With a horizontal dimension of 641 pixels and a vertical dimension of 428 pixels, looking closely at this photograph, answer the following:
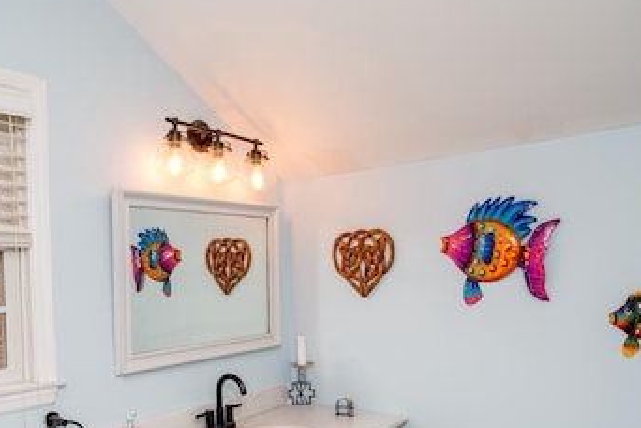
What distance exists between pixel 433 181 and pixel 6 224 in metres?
1.57

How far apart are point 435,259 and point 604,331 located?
24.5 inches

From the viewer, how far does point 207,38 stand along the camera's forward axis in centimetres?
213

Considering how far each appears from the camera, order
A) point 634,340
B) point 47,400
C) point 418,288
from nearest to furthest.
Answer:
1. point 47,400
2. point 634,340
3. point 418,288

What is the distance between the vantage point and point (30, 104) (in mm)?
1770

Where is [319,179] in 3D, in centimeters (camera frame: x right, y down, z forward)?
(-2, -15, 272)

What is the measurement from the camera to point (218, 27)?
208 cm

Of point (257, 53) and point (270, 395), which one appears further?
point (270, 395)

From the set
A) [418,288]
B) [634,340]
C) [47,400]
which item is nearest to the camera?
[47,400]

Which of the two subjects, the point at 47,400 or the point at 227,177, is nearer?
the point at 47,400

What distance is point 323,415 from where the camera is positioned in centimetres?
246

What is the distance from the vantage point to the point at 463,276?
234cm

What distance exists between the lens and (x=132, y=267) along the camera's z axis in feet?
6.57

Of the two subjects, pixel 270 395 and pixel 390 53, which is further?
pixel 270 395

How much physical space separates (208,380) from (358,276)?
76cm

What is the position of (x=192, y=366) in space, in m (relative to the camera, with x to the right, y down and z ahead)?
(-0.50, 0.59, 2.21)

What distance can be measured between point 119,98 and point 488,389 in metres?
1.71

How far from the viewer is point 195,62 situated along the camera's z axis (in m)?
2.25

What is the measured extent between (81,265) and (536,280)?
5.11 feet

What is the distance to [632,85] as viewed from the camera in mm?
1976

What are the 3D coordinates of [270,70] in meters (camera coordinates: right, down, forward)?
(-0.19, -0.51, 2.21)

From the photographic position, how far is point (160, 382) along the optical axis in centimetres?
207

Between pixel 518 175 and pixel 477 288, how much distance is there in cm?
43
